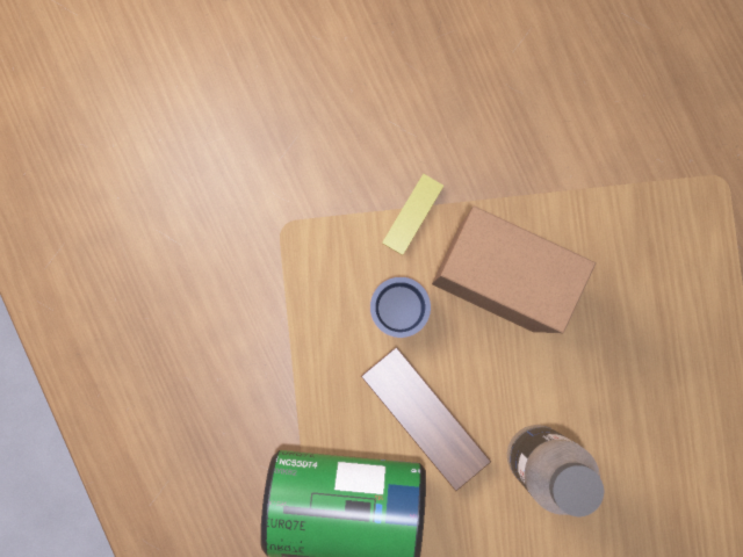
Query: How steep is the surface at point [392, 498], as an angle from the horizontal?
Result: 28 degrees
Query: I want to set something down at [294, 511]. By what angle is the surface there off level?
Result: 5 degrees
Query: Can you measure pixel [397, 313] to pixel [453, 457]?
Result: 11 cm
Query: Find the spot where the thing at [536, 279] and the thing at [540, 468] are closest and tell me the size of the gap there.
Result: 7 cm
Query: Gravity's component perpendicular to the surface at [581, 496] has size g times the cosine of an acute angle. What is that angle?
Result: 0 degrees
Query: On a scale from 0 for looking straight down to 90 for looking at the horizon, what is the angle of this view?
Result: 3 degrees
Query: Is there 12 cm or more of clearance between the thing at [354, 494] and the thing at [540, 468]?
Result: no
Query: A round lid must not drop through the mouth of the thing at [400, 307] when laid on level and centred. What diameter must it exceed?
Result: 4 cm
